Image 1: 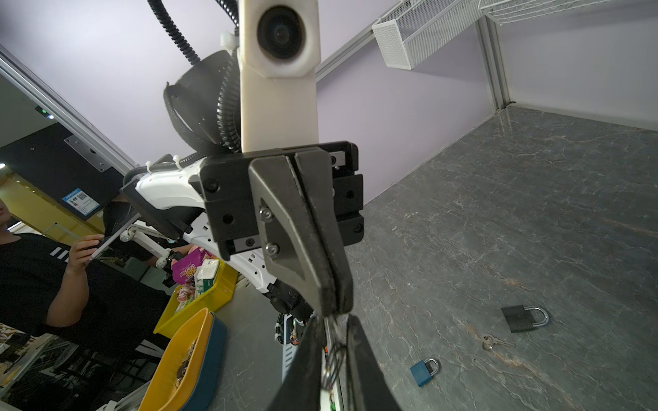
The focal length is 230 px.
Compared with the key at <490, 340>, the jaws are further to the left in the image.
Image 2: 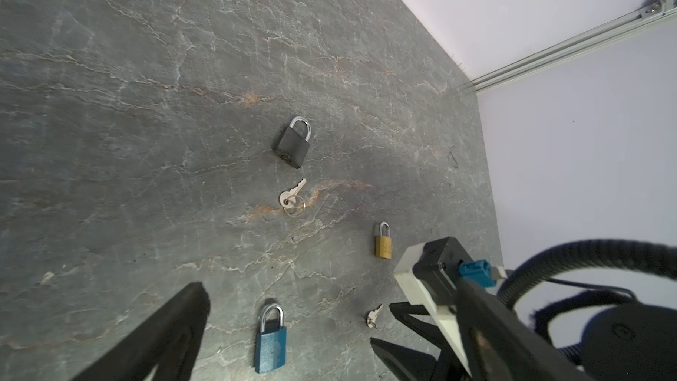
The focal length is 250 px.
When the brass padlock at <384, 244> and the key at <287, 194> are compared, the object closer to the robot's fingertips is the key.
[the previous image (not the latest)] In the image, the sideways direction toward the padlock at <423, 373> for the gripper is right.
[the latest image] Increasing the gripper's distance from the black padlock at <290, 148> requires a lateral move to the right.
